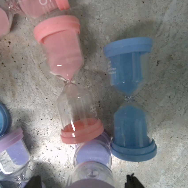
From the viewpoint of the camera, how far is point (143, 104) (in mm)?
176

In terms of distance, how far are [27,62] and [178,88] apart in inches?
6.77

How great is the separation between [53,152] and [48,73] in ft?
0.290

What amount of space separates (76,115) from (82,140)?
2.3 cm

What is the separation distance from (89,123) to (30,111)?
2.95 inches

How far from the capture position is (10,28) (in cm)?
16.0

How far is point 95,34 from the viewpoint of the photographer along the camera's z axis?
0.166 m

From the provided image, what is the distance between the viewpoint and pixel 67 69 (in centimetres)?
14.5

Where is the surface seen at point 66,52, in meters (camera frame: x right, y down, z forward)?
(-0.027, -0.037, 0.142)

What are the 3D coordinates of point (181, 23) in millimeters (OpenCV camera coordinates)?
(91, -70, 170)

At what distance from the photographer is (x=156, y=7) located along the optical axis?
0.167m

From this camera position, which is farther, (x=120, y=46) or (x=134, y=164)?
(x=134, y=164)

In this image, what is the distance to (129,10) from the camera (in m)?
0.166

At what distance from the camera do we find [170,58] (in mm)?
173

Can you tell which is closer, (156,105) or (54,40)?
(54,40)

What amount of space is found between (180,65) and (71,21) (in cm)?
12.5

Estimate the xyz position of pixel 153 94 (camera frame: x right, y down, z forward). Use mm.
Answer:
(66, 1, 175)

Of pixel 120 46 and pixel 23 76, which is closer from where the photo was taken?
pixel 120 46

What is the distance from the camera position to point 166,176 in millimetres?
185

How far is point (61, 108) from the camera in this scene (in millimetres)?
151

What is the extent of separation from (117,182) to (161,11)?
188 millimetres
